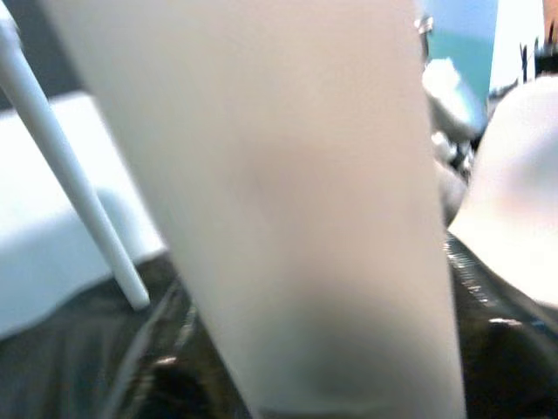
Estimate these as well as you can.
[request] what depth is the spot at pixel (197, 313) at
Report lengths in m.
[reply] 0.060 metres
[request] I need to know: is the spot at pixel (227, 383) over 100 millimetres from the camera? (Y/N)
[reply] N
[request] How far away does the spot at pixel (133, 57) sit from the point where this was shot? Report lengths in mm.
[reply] 44 millimetres
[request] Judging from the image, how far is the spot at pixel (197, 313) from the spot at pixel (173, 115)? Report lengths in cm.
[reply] 3.3 centimetres
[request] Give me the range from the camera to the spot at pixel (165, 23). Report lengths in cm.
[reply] 4.2 centimetres
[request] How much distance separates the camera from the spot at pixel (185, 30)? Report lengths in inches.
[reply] 1.7 inches
